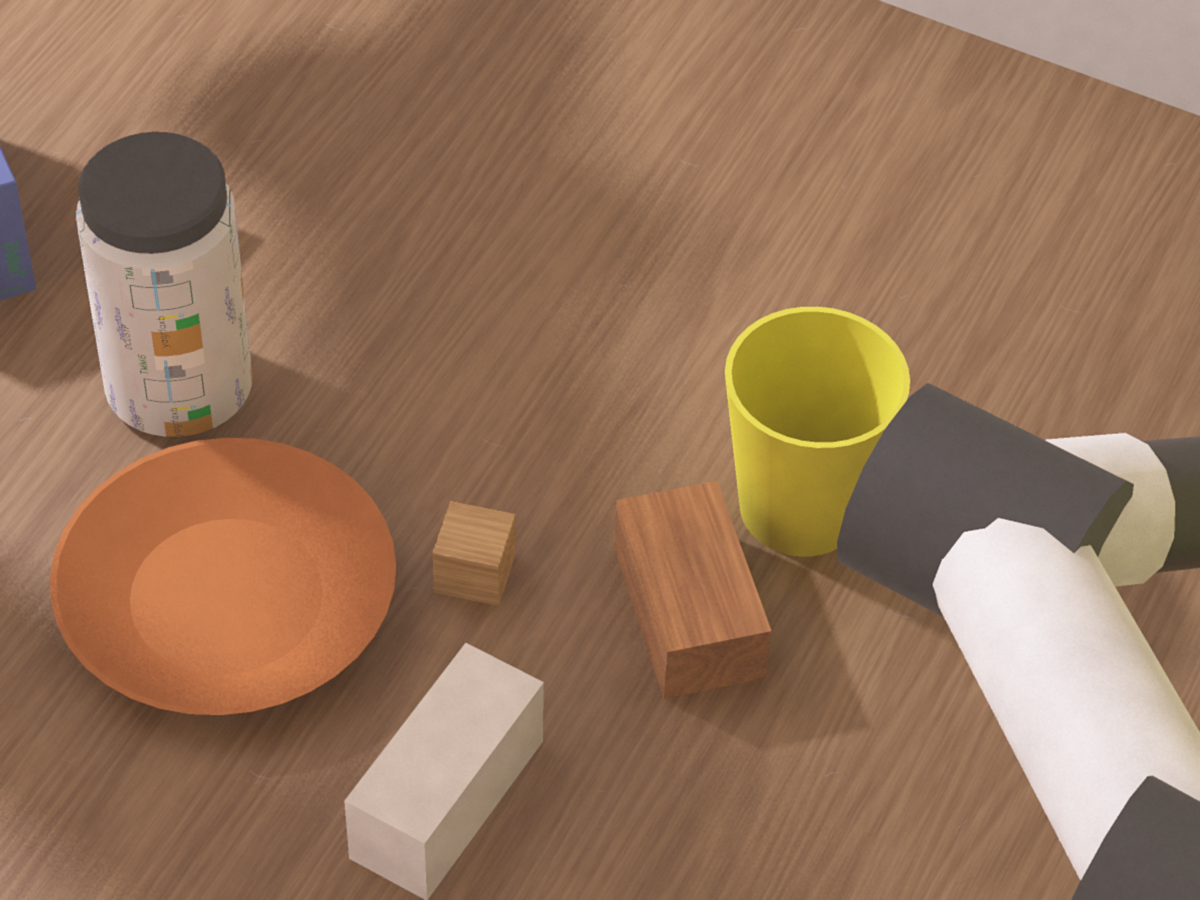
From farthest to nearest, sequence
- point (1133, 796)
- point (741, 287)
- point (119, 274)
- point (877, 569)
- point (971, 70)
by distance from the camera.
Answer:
1. point (971, 70)
2. point (741, 287)
3. point (119, 274)
4. point (877, 569)
5. point (1133, 796)

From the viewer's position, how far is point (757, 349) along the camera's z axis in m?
1.393

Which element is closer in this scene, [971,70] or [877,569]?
[877,569]

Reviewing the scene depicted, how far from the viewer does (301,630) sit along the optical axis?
138.5 cm

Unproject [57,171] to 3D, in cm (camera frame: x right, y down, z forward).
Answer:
(-28.8, -14.8, 157.3)

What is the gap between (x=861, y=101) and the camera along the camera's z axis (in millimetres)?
1620

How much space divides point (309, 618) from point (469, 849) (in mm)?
145

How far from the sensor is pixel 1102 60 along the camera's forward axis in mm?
1625

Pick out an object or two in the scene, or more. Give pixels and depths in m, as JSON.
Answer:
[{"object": "block", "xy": [691, 589], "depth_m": 1.364}]

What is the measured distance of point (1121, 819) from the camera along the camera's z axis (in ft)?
3.217

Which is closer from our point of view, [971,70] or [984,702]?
[984,702]

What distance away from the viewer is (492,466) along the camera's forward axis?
1455mm

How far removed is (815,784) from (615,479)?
0.644 ft

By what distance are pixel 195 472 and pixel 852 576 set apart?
0.319 meters

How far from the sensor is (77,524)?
4.589 ft

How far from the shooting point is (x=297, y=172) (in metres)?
1.577

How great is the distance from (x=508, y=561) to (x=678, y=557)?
0.085m

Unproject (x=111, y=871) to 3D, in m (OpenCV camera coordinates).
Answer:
(-0.215, 0.186, 1.307)
